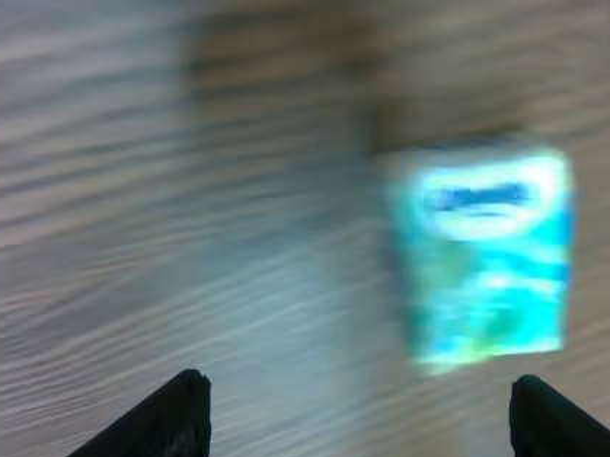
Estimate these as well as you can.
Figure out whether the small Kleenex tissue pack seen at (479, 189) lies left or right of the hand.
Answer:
right
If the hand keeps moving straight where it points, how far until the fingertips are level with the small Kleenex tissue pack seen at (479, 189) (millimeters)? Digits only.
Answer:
67
